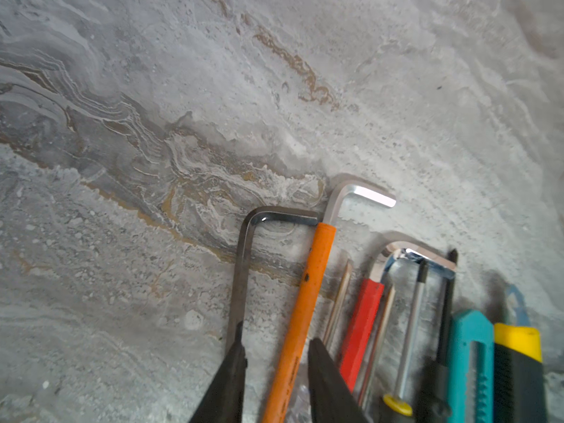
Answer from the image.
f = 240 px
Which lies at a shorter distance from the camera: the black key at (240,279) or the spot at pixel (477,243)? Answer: The black key at (240,279).
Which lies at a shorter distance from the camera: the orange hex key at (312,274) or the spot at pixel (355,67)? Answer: The orange hex key at (312,274).
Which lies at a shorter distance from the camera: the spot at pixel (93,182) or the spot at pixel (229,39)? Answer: The spot at pixel (93,182).
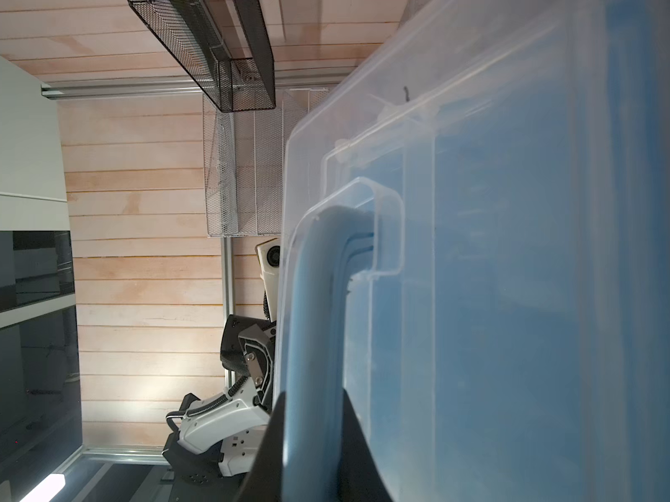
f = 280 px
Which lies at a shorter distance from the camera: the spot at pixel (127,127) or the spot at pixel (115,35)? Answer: The spot at pixel (115,35).
